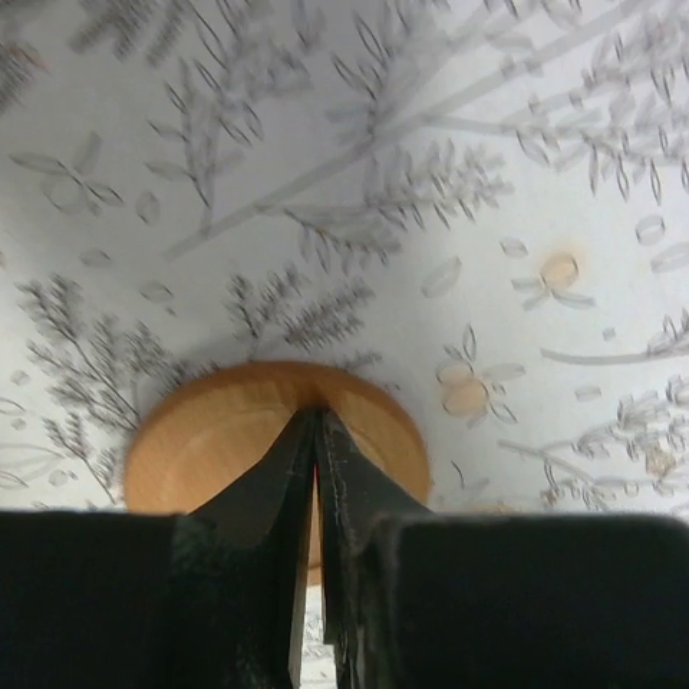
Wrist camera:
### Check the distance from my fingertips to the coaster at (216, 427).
The gap is 1.1 inches.

